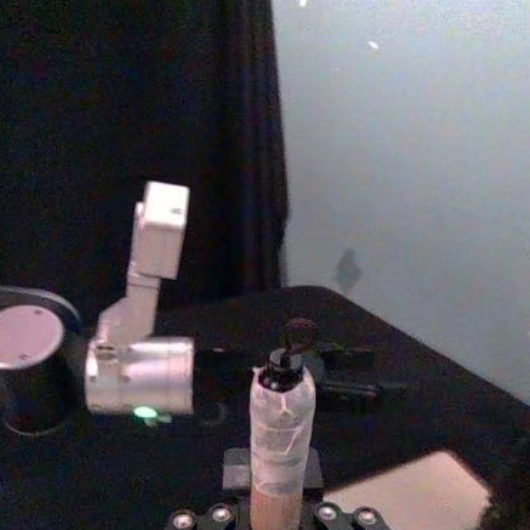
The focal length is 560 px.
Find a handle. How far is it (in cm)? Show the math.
Pixel: (280, 436)
Endpoints: (250, 447), (309, 447)
Size in the image = 309 − 250 = 59 px
True size ≈ 1.3 cm
Depth = focal length × true size ÷ size in the image = 560 × 1.3 ÷ 59 = 12.3 cm
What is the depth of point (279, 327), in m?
0.812
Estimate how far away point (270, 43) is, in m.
0.947
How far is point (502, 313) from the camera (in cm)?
62.1
